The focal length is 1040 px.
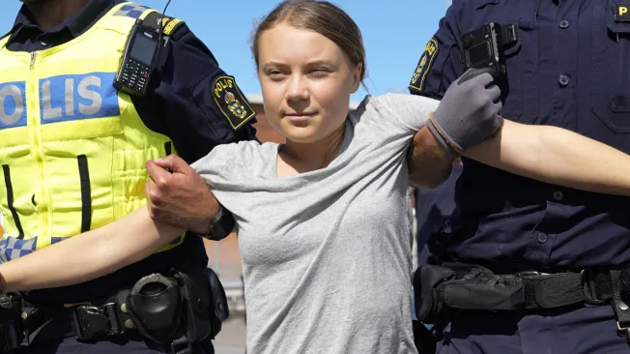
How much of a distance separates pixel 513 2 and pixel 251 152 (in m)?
0.88

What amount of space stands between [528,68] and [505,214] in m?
0.41

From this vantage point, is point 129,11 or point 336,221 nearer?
point 336,221

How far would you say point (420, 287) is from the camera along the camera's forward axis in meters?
3.01

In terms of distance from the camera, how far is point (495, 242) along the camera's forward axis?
114 inches

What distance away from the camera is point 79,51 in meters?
3.31

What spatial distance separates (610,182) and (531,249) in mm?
302

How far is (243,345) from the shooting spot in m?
16.0

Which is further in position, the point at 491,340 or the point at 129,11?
the point at 129,11

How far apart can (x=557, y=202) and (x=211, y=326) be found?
45.4 inches

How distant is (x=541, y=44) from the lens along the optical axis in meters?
2.89

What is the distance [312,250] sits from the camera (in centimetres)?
263

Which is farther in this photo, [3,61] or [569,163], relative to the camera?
[3,61]

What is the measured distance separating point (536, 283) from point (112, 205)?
132cm

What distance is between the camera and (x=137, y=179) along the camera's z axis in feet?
10.7

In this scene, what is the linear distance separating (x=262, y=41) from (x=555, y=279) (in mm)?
1001

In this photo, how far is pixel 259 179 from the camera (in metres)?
2.77

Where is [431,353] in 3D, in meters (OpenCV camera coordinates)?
(0.34, 0.51, 3.06)

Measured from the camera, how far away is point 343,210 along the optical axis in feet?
8.69

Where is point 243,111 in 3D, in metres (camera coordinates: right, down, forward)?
(-0.23, -0.21, 3.33)

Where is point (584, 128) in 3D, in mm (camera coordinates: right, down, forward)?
(722, -131, 2795)
